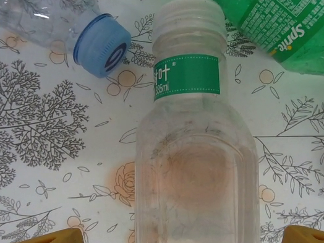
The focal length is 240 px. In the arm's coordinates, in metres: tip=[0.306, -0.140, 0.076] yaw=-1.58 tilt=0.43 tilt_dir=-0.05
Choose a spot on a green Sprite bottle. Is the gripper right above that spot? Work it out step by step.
Green Sprite bottle: pixel (292, 31)
Spot straight below the gripper: (181, 199)
Offset right in the image ≈ 0.051 m
Offset up in the image ≈ 0.086 m
Image right, in the arm's axes = (cos(yaw), sin(yaw)) = (cos(-1.58), sin(-1.58)) = (-0.009, -1.000)
Image up, in the arm's axes = (-sin(yaw), cos(yaw)) = (1.000, -0.009)
Move = offset right * image right + offset up * image up = 0.051 * (-0.009, -1.000) + 0.086 * (1.000, -0.009) = (0.086, -0.052) m
Target = tip + move = (0.306, -0.140) + (0.086, -0.052) = (0.392, -0.192) m
Length of the move = sqrt(0.086^2 + (-0.052)^2) = 0.100 m
Lined up (within 0.02 m)? 0.100 >= 0.02, so no
